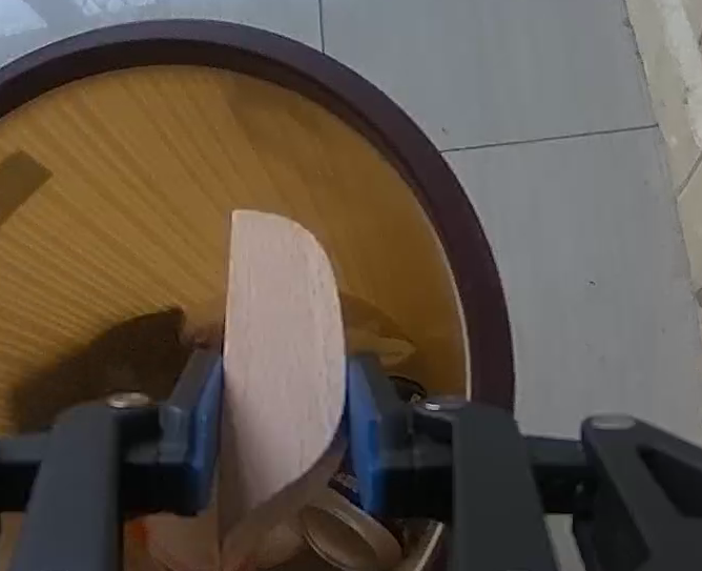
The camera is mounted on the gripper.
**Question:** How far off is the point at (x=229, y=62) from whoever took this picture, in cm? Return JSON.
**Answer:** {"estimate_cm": 25.7}

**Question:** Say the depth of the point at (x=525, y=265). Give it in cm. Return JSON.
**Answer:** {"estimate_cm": 48.6}

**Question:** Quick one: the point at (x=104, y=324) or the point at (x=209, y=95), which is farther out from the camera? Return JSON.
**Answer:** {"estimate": "point at (x=104, y=324)"}

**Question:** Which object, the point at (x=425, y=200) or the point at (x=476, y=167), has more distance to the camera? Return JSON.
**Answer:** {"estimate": "point at (x=476, y=167)"}

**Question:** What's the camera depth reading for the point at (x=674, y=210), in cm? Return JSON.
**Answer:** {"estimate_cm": 47.7}

